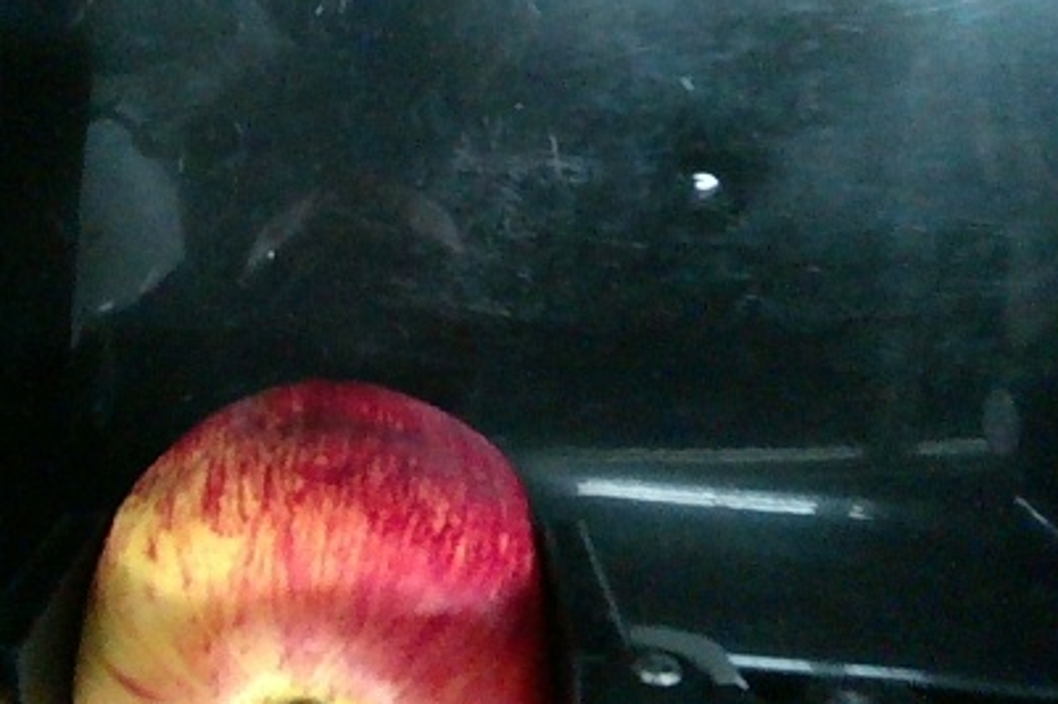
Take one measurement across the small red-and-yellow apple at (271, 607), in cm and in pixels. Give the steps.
Real size: about 5.9 cm
Edge pixels: (88, 607), (542, 607)
Size in pixels = 542 - 88 = 454 px
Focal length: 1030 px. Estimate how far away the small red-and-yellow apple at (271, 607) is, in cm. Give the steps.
Distance from the camera = focal length * real size / size in pixels = 1030 * 5.9 / 454 = 13.4 cm
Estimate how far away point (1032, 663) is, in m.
0.232
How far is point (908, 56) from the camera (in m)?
0.198
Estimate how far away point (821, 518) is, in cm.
22.3
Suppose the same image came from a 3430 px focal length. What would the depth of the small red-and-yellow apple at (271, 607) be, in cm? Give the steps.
Distance from the camera = focal length * real size / size in pixels = 3430 * 5.9 / 454 = 44.6 cm
